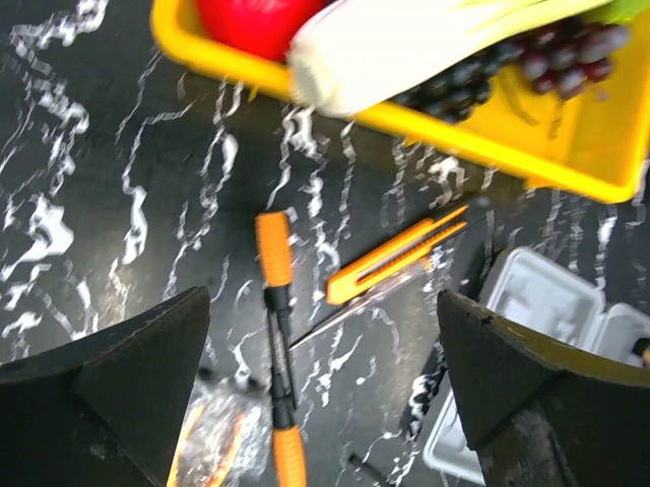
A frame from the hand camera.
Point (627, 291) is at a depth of 0.406 m.
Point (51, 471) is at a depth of 0.068 m.
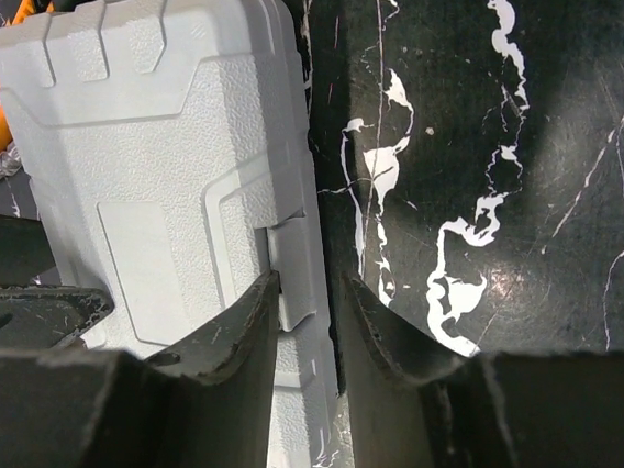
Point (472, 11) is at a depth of 0.139 m.
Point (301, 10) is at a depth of 0.158 m.
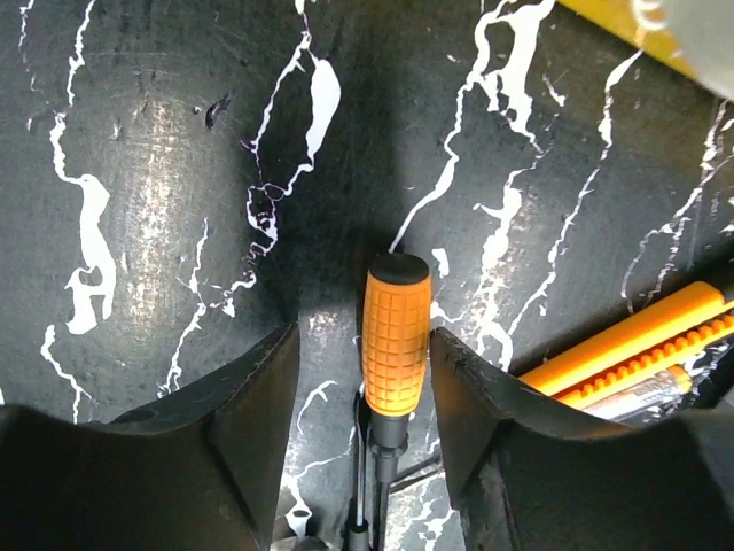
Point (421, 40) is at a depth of 0.125 m.
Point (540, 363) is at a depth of 0.182 m.
